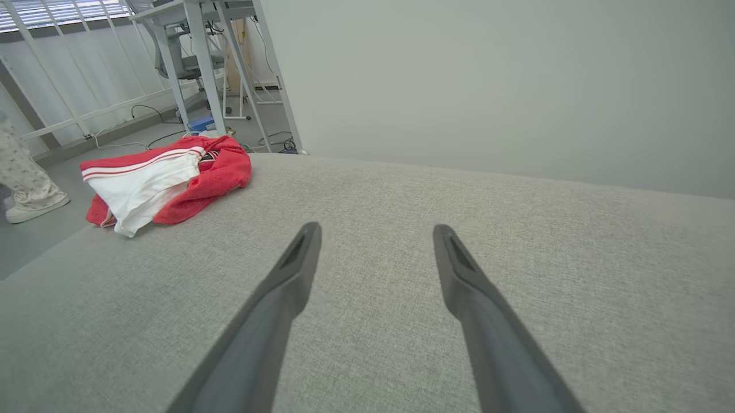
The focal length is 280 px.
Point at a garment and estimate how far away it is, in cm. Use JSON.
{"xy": [157, 185], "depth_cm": 36.5}
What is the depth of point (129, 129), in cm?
254.6
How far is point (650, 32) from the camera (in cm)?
37.0
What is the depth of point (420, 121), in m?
0.619
